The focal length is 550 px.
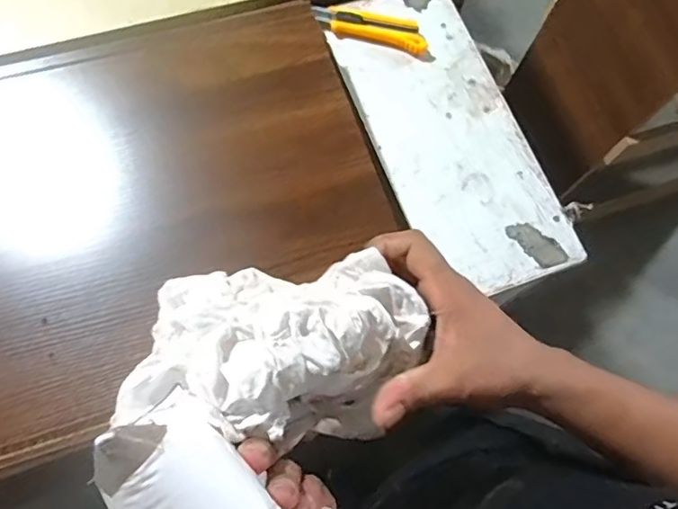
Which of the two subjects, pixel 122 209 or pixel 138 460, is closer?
pixel 138 460

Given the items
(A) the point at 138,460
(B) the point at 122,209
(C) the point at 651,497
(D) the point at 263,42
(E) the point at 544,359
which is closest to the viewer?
(A) the point at 138,460

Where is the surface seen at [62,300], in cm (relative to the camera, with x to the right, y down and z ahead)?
(-24.7, 4.1, 49.1)

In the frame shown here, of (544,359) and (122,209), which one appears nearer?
(544,359)

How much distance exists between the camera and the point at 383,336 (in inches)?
11.93

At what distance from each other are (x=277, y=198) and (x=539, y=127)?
858mm

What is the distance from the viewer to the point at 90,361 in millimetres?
471

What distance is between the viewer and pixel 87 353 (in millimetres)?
474

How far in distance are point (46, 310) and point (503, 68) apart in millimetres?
1387

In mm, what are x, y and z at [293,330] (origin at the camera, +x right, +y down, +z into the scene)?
(-23, 38, 277)

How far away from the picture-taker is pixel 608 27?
3.130 ft

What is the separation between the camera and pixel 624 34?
92.8cm

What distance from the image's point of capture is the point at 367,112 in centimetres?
65.7

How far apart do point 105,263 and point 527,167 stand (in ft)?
1.547

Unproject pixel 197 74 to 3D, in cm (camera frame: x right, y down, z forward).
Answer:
(-14.4, -18.3, 55.8)

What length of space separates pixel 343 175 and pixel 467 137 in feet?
0.651

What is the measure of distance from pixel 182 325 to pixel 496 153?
47.5cm

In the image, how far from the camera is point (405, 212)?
0.619m

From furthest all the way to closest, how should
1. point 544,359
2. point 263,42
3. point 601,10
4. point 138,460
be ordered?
point 601,10, point 263,42, point 544,359, point 138,460

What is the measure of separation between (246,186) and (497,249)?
287 mm

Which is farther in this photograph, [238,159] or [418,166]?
[418,166]

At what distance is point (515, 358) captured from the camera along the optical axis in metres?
0.317

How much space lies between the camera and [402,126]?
653 mm
